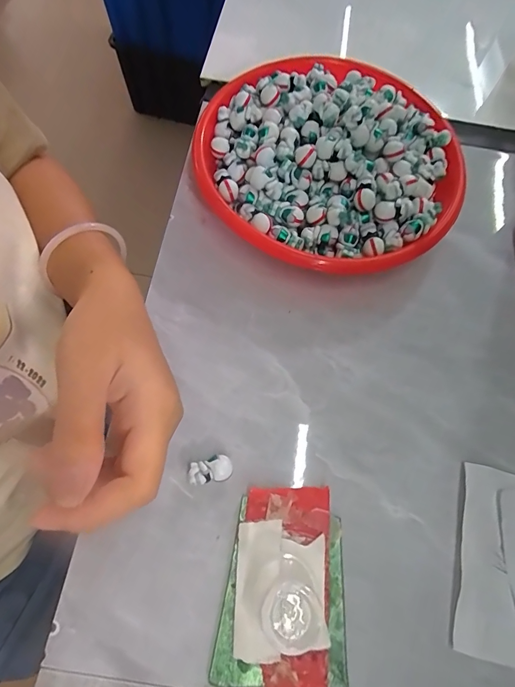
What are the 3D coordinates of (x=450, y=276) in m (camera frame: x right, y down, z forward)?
(0.144, -0.050, 0.274)

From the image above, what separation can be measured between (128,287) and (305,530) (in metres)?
0.17

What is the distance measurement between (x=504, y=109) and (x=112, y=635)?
1.880 ft

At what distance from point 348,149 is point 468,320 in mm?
145

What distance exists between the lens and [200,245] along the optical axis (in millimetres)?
266

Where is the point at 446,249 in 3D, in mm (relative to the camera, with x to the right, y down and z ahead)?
(146, -73, 283)

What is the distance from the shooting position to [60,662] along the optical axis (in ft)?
0.59

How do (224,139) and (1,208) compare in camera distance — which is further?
(224,139)

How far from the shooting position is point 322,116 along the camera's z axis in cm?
25.8

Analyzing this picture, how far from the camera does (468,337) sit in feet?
0.84

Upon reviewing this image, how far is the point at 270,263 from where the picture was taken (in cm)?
24.5

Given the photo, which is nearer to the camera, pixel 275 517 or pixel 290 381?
pixel 275 517

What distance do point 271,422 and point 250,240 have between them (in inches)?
4.68

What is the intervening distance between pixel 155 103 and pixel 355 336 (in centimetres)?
139.6

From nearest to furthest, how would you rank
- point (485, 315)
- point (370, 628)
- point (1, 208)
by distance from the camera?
point (370, 628), point (1, 208), point (485, 315)

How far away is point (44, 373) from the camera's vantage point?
0.926ft

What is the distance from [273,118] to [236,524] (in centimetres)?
27.1

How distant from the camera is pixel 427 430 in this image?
231 mm

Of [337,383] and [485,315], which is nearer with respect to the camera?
[337,383]

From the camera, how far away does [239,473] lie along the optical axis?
0.710 feet

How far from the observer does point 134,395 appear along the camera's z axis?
164 mm

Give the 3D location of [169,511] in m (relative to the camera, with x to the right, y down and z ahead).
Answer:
(-0.050, 0.095, 0.208)

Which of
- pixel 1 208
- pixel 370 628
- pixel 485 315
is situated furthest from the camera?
pixel 485 315
